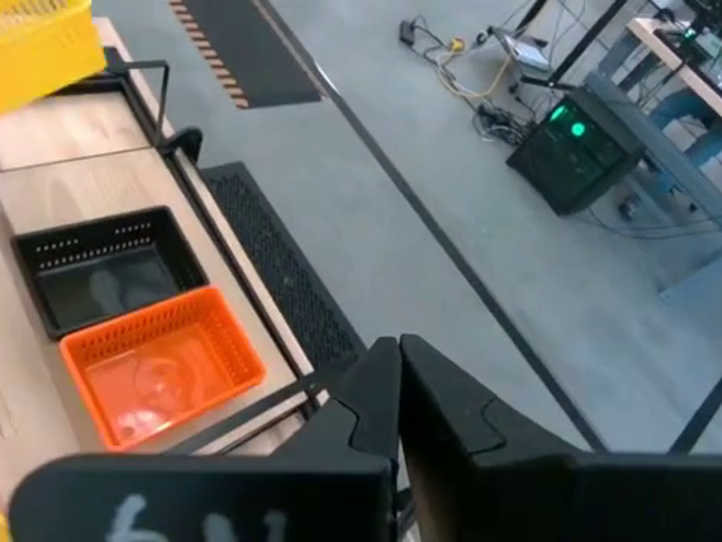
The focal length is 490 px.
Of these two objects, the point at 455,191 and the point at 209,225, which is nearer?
the point at 209,225

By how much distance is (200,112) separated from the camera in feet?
6.55

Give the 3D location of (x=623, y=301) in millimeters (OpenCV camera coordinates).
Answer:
(1368, 161, 2532)

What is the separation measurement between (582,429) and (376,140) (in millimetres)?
1584

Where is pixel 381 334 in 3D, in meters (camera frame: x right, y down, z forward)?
(0.073, 0.234, 1.772)

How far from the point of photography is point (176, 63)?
2.09 metres

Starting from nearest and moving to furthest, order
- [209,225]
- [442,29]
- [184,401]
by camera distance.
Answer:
[184,401]
[209,225]
[442,29]

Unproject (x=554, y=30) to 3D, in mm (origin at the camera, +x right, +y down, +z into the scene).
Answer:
(1452, -1805, 3641)

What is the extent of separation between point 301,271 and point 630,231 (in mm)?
2543

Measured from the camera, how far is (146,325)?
1.553 ft

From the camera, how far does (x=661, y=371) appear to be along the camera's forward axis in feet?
7.71

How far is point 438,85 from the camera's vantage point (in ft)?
9.68

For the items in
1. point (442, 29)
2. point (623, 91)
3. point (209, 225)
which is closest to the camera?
point (209, 225)

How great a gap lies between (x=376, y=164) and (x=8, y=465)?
6.598 feet

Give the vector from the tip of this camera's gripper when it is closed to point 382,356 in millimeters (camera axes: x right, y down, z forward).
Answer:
(-4, -3, -19)

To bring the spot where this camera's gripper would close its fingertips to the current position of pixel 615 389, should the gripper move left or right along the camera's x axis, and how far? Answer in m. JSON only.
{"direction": "right", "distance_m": 1.120}

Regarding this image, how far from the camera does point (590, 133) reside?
251.0 centimetres

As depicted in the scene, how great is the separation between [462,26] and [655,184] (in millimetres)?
1762

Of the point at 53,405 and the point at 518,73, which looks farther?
the point at 518,73

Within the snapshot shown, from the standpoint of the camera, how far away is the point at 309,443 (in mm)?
59

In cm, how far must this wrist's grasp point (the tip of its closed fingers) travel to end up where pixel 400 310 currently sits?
177.4

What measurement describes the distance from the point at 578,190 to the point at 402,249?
3.905ft

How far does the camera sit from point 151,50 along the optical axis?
6.799 ft

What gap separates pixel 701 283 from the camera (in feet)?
8.64

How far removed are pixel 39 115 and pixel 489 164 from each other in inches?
93.77

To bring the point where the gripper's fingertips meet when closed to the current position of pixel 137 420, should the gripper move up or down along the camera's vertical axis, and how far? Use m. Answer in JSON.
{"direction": "down", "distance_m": 0.125}

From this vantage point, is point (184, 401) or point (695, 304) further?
point (695, 304)
